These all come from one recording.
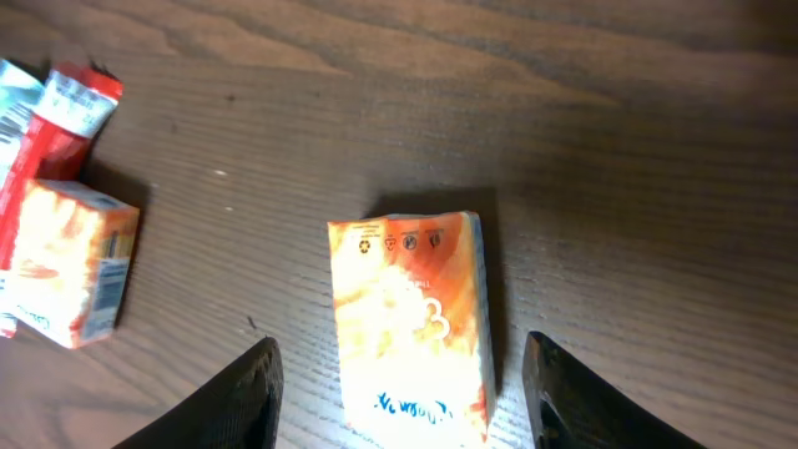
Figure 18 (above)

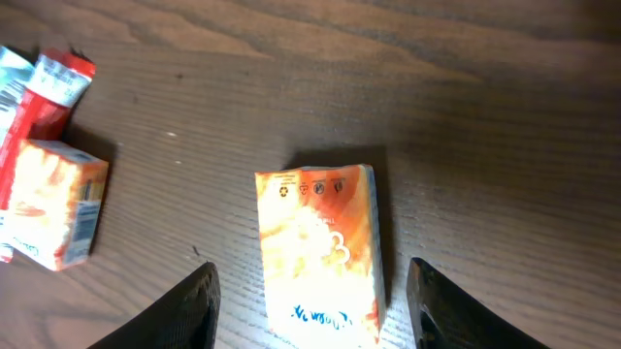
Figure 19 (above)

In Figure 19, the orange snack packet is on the left.
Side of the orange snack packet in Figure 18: left.
